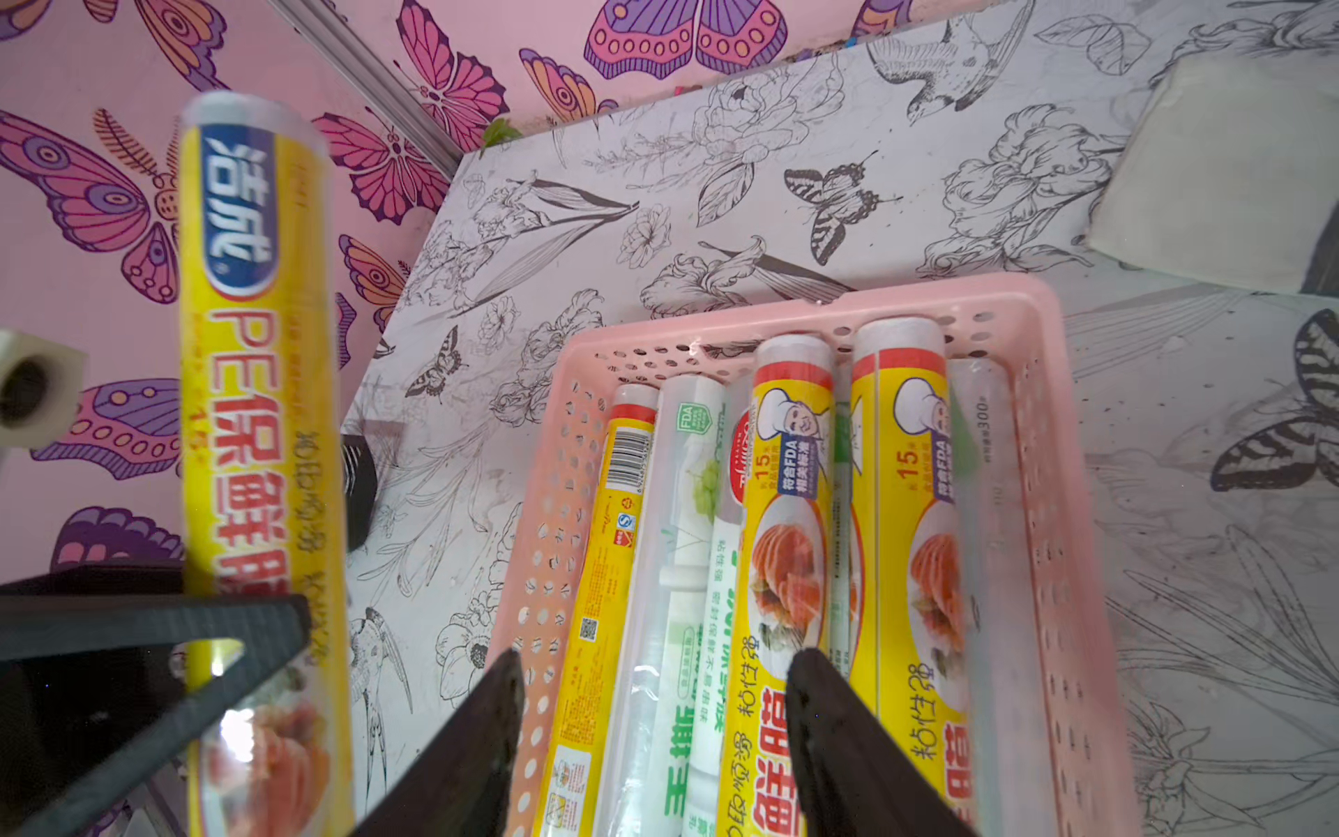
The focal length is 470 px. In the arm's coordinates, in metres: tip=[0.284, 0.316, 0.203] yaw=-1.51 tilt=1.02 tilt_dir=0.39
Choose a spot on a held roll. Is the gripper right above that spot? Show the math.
Held roll: at (254, 400)
Going straight down, the gripper lands at: (789, 676)
Gap right in the picture ≈ -0.104 m
Gap up in the picture ≈ 0.062 m
Picture right, in the arm's axes = (cos(yaw), sin(yaw)) = (cos(-1.51), sin(-1.51)) = (0.061, -0.998)
Picture up, in the arm's axes = (-sin(yaw), cos(yaw)) = (0.998, 0.061)
Move = gap right × picture right + gap up × picture up = -0.104 × (0.061, -0.998) + 0.062 × (0.998, 0.061) = (0.056, 0.108) m
Goal = tip + move = (0.284, 0.316) + (0.056, 0.108) = (0.340, 0.424) m
Length of the move = √(0.056² + 0.108²) = 0.122 m
Lined up (within 0.02 m)? 0.122 ≥ 0.02, so no
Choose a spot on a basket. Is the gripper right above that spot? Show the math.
Basket: at (868, 303)
Going straight down, the gripper lands at: (789, 676)
Gap right in the picture ≈ 0.055 m
Gap up in the picture ≈ 0.148 m
Picture right, in the arm's axes = (cos(yaw), sin(yaw)) = (cos(-1.51), sin(-1.51)) = (0.061, -0.998)
Picture up, in the arm's axes = (-sin(yaw), cos(yaw)) = (0.998, 0.061)
Move = gap right × picture right + gap up × picture up = 0.055 × (0.061, -0.998) + 0.148 × (0.998, 0.061) = (0.151, -0.046) m
Goal = tip + move = (0.284, 0.316) + (0.151, -0.046) = (0.435, 0.270) m
Length of the move = √(0.151² + (-0.046)²) = 0.158 m
Lined up (within 0.02 m)? 0.158 ≥ 0.02, so no
